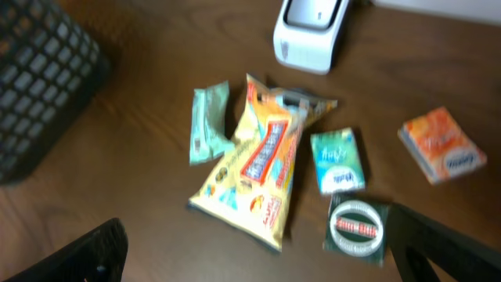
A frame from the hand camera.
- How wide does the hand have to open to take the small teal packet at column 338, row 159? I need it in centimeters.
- The small teal packet at column 338, row 159 measures 5.3 cm across.
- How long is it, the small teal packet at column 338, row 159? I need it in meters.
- Based on the photo, the length of the small teal packet at column 338, row 159 is estimated at 0.074 m.
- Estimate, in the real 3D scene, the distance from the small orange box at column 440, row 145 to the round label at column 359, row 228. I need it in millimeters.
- The straight-line distance between the small orange box at column 440, row 145 and the round label at column 359, row 228 is 129 mm.
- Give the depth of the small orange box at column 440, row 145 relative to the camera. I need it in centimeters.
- The small orange box at column 440, row 145 appears at a camera distance of 28.0 cm.
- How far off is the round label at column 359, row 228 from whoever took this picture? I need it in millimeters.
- The camera sees the round label at column 359, row 228 at a depth of 281 mm.
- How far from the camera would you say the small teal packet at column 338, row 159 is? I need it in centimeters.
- Relative to the camera, the small teal packet at column 338, row 159 sits at a depth of 30.6 cm.
